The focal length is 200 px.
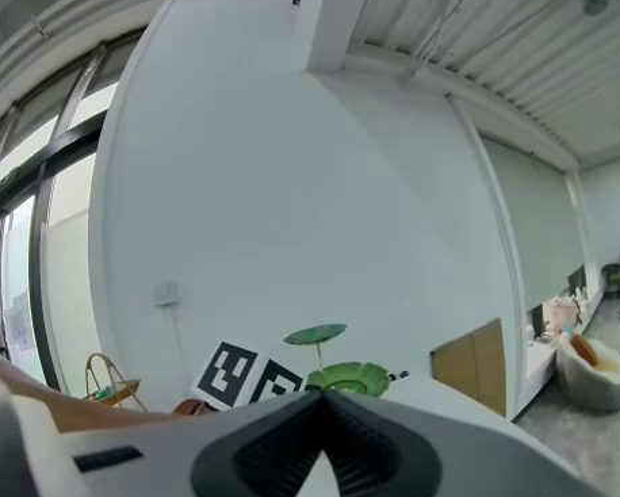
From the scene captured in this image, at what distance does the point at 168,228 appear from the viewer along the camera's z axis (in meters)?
0.765

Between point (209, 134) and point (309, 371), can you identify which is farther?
point (209, 134)

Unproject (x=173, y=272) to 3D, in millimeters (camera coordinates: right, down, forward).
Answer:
(-535, 78, 728)

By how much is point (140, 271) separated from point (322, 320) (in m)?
0.774

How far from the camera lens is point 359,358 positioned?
2.463 feet

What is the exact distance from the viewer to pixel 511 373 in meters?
0.842

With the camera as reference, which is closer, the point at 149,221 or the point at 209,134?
the point at 149,221

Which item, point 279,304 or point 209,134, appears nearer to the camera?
point 279,304

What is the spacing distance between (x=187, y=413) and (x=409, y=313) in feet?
3.231

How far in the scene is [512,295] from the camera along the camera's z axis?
0.979 meters

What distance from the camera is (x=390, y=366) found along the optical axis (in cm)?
75.9

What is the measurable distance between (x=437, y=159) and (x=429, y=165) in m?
0.110

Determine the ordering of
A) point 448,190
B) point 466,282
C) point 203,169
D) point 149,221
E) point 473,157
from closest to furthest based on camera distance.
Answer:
1. point 149,221
2. point 203,169
3. point 466,282
4. point 448,190
5. point 473,157

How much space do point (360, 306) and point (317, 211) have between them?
44.0 cm

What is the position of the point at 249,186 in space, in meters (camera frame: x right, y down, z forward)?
(-0.252, -0.265, 0.854)

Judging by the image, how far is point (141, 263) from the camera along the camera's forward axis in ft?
2.346

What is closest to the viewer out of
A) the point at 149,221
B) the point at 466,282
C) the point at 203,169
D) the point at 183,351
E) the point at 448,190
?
the point at 183,351

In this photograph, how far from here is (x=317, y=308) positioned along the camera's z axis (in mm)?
778

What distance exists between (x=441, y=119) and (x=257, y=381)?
1788mm

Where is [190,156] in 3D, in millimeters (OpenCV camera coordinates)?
(-535, -427, 848)

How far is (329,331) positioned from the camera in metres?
0.542

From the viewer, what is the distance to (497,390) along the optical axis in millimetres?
775

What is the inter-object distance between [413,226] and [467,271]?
42.8cm
